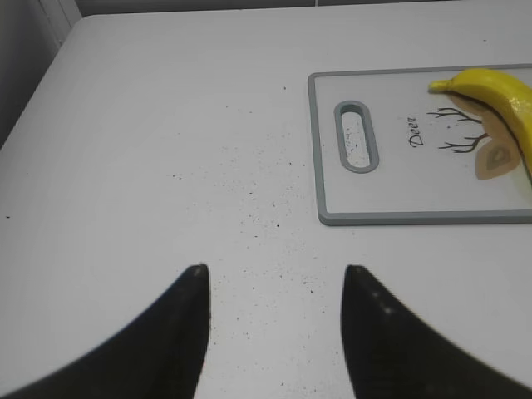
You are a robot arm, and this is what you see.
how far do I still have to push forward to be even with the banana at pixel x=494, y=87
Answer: 36 centimetres
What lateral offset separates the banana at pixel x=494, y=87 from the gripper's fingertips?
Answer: 24 centimetres to the right
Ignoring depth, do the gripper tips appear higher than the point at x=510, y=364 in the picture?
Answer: yes
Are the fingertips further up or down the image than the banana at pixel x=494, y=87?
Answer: down
